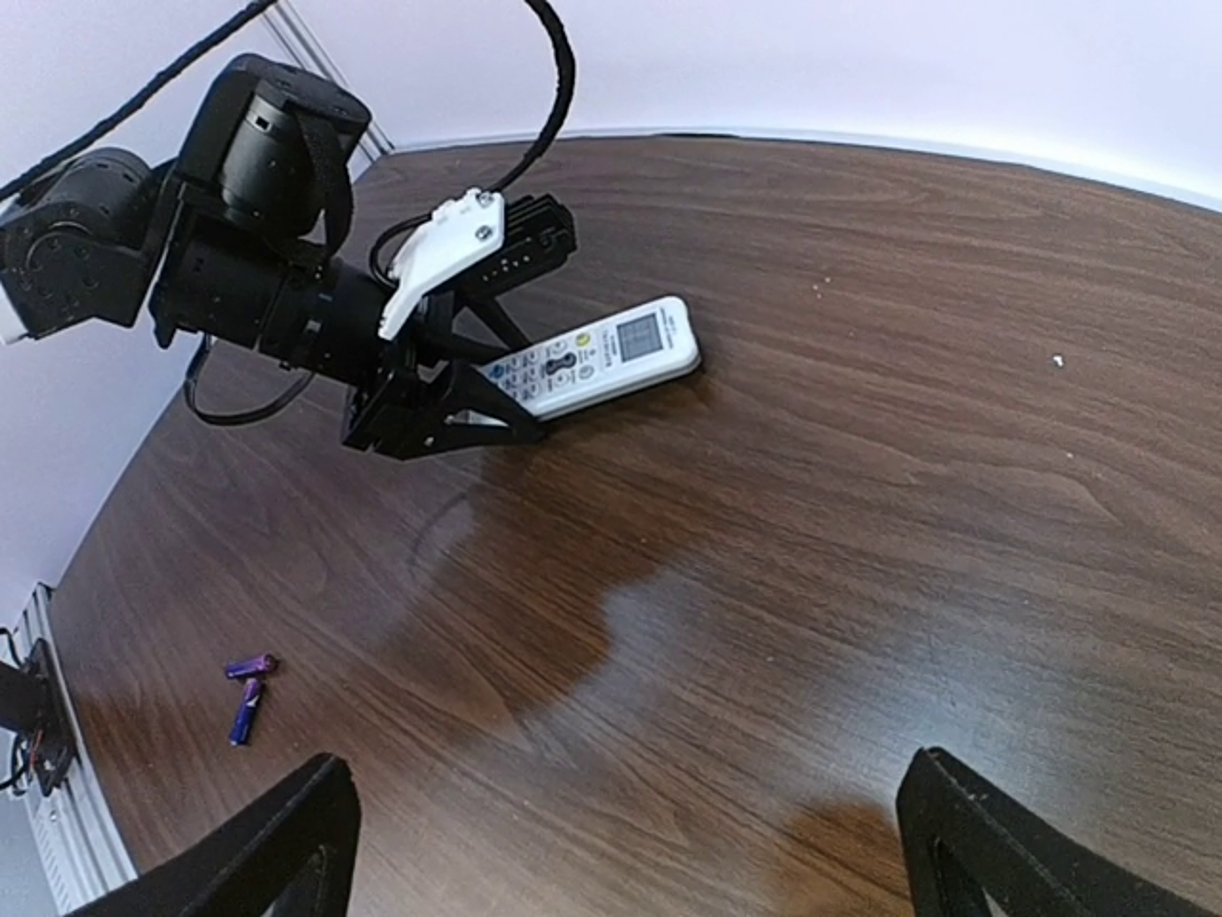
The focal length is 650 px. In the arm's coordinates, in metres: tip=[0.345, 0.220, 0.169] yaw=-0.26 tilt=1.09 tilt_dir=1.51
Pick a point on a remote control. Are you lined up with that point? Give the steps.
Remote control: pixel (638, 348)
Where the gripper would land if lowered straight down: (782, 832)
Error right in the picture ≈ -0.039 m
Error up in the picture ≈ 0.234 m
Picture right, in the arm's axes = (cos(yaw), sin(yaw)) = (cos(-0.26), sin(-0.26)) = (0.966, -0.257)
Picture up, in the arm's axes = (-sin(yaw), cos(yaw)) = (0.257, 0.966)
Move = error right × picture right + error up × picture up = -0.039 × (0.966, -0.257) + 0.234 × (0.257, 0.966) = (0.022, 0.236) m
New position = tip + move = (0.345, 0.220) + (0.022, 0.236) = (0.367, 0.456) m
Length of the move = √(0.022² + 0.236²) = 0.237 m
Lined up (within 0.02 m)? 0.237 ≥ 0.02, so no
